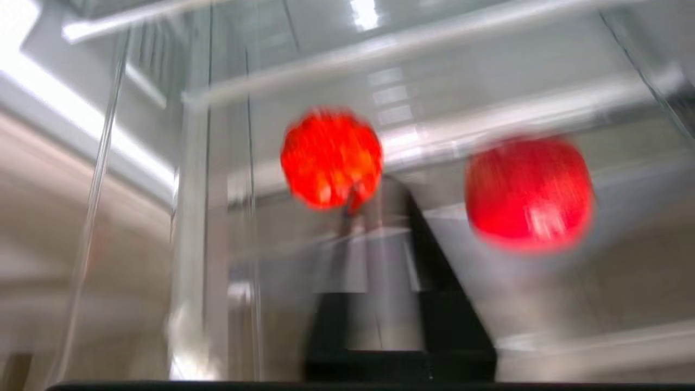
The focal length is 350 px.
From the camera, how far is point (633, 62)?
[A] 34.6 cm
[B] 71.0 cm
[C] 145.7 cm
[A]
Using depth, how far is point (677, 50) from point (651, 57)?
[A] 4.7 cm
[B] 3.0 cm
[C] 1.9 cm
[C]
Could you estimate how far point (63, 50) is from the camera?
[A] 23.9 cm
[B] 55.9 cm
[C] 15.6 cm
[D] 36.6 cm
[A]
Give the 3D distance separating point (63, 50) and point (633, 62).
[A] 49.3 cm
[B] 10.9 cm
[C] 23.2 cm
[A]
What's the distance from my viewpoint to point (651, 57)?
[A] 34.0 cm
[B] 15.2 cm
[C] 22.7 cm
[A]
